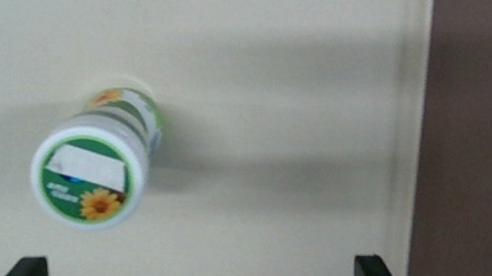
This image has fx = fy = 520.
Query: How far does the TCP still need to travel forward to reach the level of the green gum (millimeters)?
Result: 91 millimeters
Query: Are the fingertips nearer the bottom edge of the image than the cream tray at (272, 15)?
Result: yes
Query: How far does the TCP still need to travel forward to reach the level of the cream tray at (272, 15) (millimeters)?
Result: 171 millimeters
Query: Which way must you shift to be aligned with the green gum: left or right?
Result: left
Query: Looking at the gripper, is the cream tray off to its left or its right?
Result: right
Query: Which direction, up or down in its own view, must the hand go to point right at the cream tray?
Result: up
